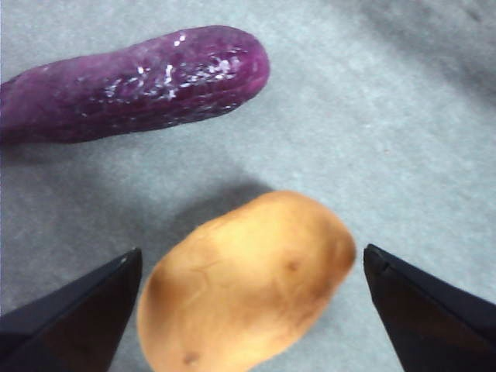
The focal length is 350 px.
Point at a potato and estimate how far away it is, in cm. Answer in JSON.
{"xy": [240, 290], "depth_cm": 12.5}
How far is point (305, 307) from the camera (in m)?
0.129
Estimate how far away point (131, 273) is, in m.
0.119
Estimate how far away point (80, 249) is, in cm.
17.6
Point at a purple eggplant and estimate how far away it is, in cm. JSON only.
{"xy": [190, 75], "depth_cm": 16.3}
